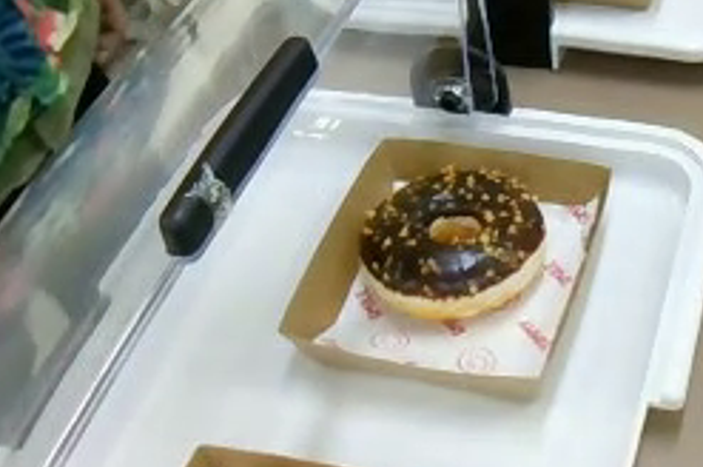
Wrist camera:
I'd like to know the width of the donut located at (x=453, y=243). [inches] No need to be exact. Answer: 4 inches
Any idea how far the donut located at (x=453, y=243) is from the box located at (x=402, y=158)? [inches] No need to be exact. Answer: 3 inches
